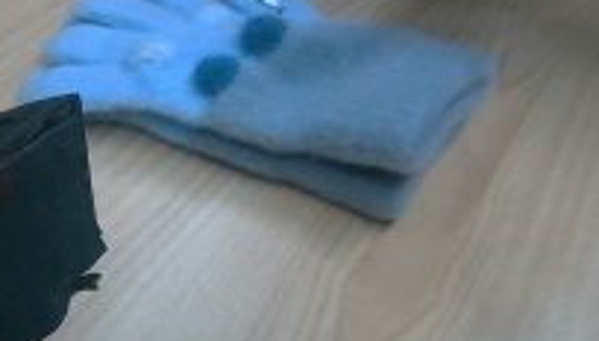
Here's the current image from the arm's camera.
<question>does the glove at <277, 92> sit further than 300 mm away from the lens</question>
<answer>no</answer>
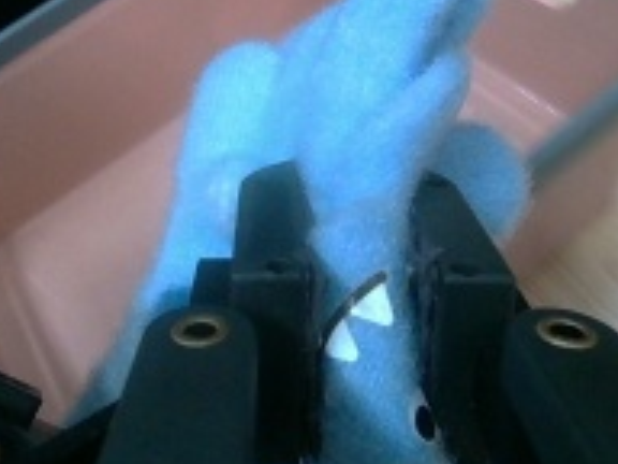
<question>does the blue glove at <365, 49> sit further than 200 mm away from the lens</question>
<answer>no</answer>
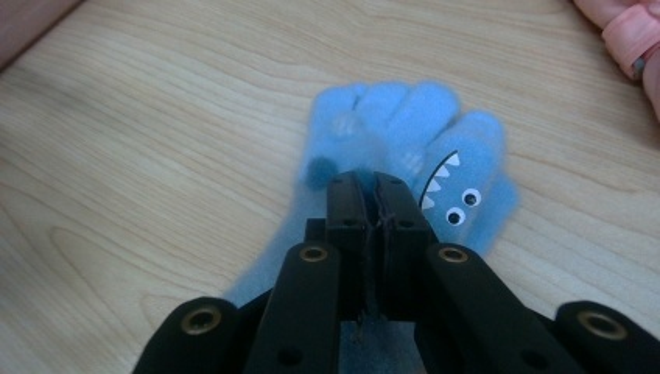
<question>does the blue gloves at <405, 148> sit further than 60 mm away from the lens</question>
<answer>yes</answer>
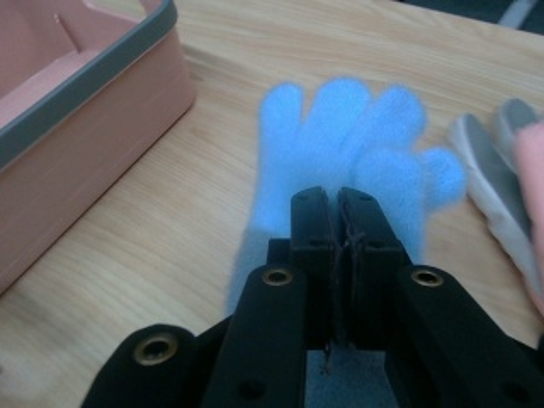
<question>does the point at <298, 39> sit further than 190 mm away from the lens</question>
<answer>yes</answer>
